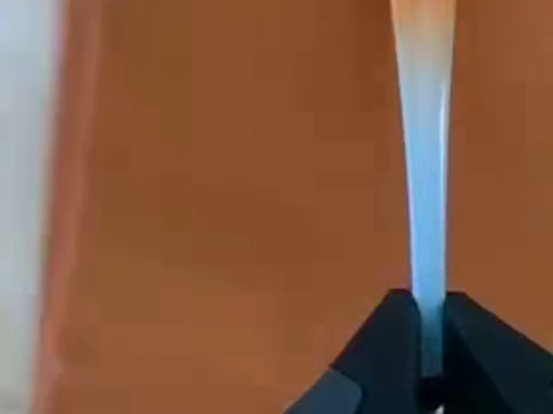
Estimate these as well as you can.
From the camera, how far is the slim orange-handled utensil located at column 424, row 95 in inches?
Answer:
4.1
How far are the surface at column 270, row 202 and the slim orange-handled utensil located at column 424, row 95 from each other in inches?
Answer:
1.7
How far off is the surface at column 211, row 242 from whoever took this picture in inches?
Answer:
5.4
